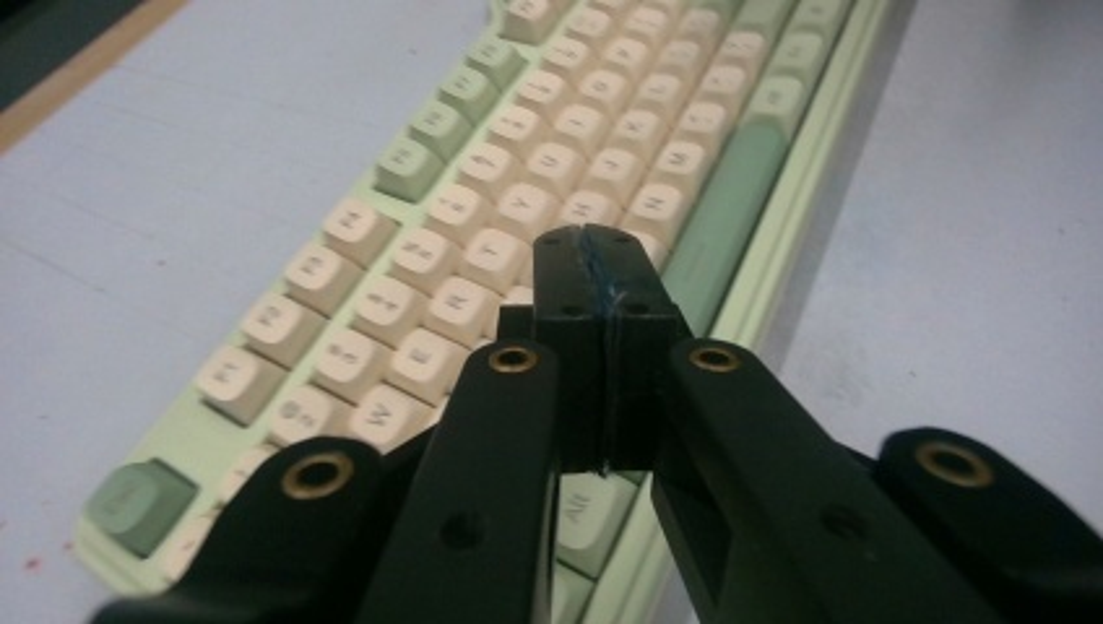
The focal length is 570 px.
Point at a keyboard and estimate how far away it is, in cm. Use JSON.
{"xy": [641, 115], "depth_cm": 18.6}
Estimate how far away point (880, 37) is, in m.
0.23
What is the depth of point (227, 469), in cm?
15.0
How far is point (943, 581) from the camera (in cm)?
4.5
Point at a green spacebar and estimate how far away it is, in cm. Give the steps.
Position in the image: (719, 230)
Edge pixels: (694, 211), (749, 236)
Apparent size = sqrt((749 - 694)^2 + (236 - 211)^2) = 60 px
True size: about 1.7 cm
Distance from the camera = focal length * true size / apparent size = 570 * 1.7 / 60 = 16.1 cm
